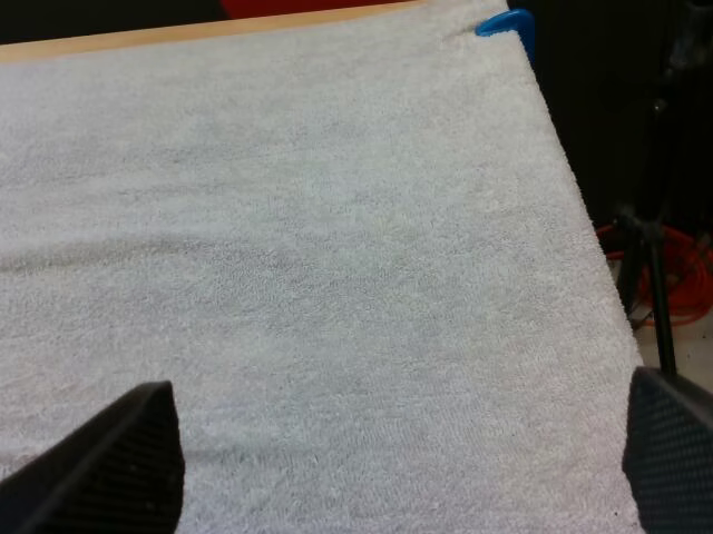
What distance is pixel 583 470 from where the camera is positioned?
1.111 ft

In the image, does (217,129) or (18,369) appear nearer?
(18,369)

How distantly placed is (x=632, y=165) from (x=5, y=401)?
3.563ft

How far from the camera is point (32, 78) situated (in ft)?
2.10

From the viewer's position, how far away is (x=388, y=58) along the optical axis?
0.61m

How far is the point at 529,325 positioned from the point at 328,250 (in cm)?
14.2

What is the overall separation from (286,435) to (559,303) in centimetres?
17.9

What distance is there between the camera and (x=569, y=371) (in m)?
0.38

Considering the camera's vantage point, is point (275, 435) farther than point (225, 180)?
No

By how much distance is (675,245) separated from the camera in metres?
1.35

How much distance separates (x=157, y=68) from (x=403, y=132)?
0.26m

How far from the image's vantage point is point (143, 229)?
0.49m

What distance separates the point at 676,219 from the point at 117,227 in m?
1.15

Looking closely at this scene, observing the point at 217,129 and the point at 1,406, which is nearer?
the point at 1,406

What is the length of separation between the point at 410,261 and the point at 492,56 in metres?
0.25

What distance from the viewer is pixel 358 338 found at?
404 mm

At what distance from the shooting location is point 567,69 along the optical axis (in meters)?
1.07

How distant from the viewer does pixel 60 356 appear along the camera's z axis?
16.36 inches

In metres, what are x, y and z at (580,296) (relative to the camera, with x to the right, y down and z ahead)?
(0.131, 0.011, 0.411)

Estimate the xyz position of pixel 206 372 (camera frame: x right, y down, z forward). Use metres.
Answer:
(-0.092, 0.055, 0.398)

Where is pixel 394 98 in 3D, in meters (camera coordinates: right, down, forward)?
(0.025, -0.150, 0.567)
